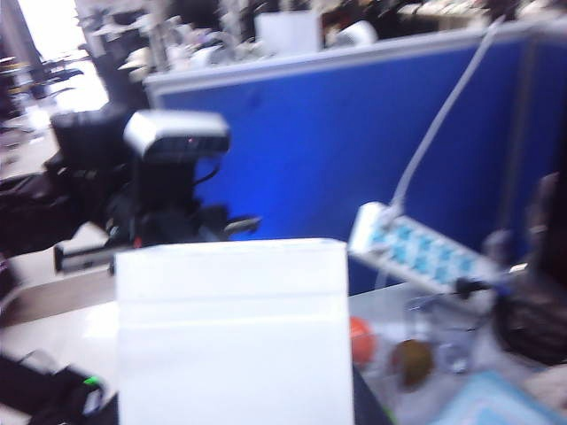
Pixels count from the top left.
The depth of the surface at (491, 342) minus the depth of the surface at (68, 183) comes out to thirty-two centimetres.
Measured in 3D, the distance from the surface at (426, 386) to the surface at (525, 205) is forty centimetres.
The distance between the lens and the surface at (10, 44) is three hundred fifty-one centimetres.
From the lens, the surface at (166, 65) is about two hundred eighty-six centimetres away.
Straight-line distance, the surface at (10, 44) to the surface at (491, 342): four hundred thirty-one centimetres.
The segment joining the surface at (550, 40) and the surface at (166, 65) has a length of two hundred sixty-eight centimetres.
Seen from the camera, the surface at (550, 40) lies at a depth of sixty-two centimetres.
